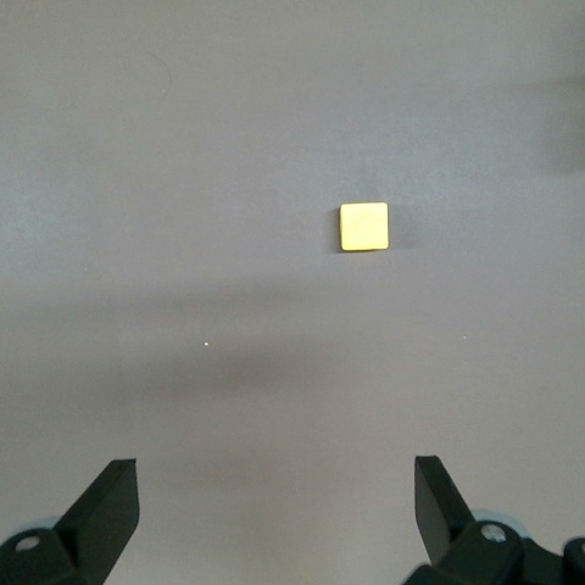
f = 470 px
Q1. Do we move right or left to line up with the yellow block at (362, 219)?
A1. right

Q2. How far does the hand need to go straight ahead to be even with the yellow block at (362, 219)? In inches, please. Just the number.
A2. 13.8

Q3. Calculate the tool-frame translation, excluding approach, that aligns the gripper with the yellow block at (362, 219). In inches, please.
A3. 2.8 right and 3.9 up

